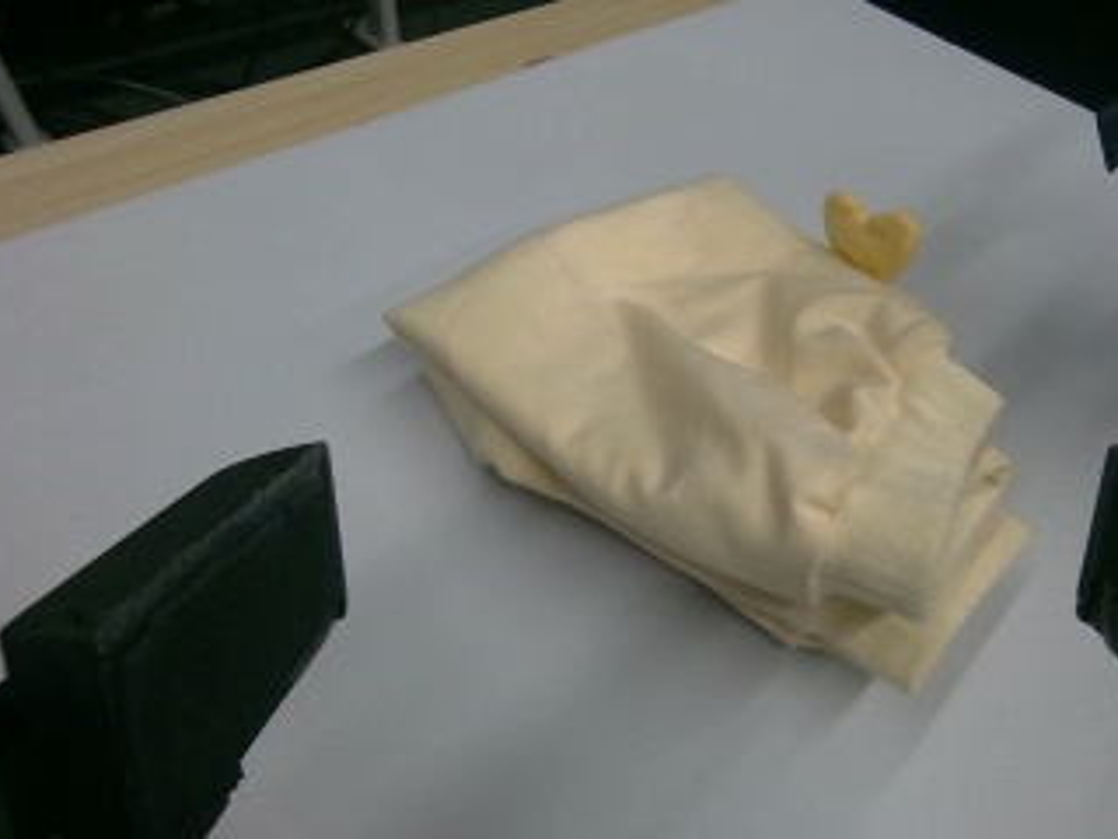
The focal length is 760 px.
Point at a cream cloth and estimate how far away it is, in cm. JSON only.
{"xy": [686, 375], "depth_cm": 23.4}
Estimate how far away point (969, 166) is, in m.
0.44
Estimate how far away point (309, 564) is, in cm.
7.8
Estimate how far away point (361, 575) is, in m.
0.23
